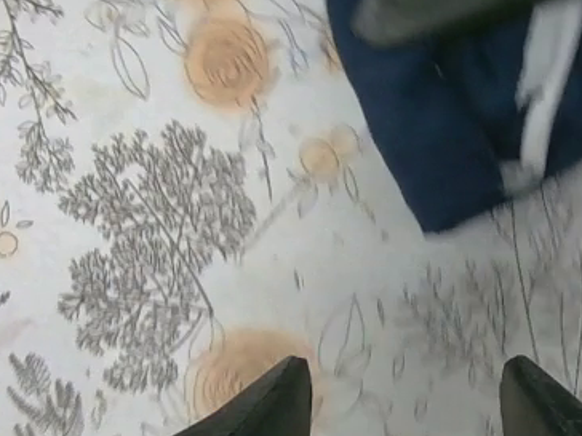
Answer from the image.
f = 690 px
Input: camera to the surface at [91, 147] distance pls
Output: The camera is 23.5 centimeters from the surface at [91, 147].
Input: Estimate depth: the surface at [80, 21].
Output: It's about 23.9 centimeters away.
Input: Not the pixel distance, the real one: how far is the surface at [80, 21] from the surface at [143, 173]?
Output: It's about 5.2 centimeters.
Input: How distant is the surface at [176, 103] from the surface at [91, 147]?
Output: Looks like 3.0 centimeters.
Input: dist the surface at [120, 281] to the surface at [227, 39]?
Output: approx 8.5 centimeters
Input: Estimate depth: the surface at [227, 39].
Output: That's 23.4 centimeters.
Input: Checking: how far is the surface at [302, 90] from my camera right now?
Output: I'd estimate 23.0 centimeters.
